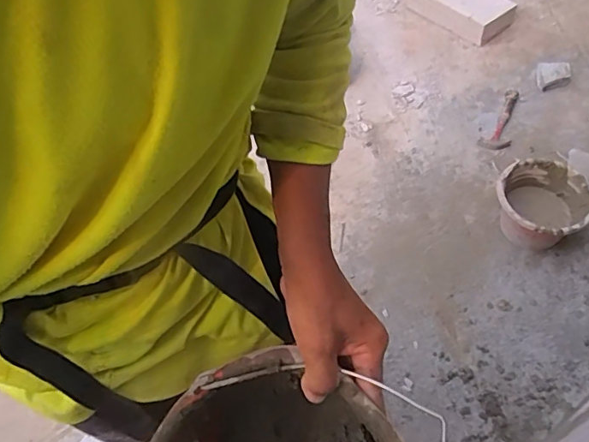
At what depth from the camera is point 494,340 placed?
4.172 ft

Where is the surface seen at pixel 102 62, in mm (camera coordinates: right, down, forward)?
(-76, -63, 196)

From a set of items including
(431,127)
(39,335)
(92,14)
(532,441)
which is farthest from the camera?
(431,127)

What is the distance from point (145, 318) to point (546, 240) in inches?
52.13

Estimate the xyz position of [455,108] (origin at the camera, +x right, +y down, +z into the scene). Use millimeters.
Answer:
(584, -410, 1774)

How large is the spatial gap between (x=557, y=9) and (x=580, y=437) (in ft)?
6.483

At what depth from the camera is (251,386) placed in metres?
0.525

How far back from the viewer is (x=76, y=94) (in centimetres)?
20.2

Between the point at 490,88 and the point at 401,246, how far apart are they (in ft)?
2.594

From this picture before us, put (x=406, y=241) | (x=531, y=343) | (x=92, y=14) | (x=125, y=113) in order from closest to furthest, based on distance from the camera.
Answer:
1. (x=92, y=14)
2. (x=125, y=113)
3. (x=531, y=343)
4. (x=406, y=241)

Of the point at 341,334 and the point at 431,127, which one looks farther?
the point at 431,127

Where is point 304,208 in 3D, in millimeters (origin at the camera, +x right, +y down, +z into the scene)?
(8, -10, 394)

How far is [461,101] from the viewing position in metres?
1.794

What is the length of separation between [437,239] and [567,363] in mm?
448

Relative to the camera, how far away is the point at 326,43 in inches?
14.99

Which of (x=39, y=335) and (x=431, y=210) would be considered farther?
(x=431, y=210)

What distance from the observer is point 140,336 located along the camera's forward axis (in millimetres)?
386

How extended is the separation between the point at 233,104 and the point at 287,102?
11.8 centimetres

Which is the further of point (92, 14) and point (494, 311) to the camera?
point (494, 311)

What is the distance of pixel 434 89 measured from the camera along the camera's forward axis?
184.9 centimetres

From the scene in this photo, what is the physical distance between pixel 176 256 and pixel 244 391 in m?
0.213

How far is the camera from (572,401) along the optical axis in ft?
3.875

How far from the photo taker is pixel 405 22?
2.016m
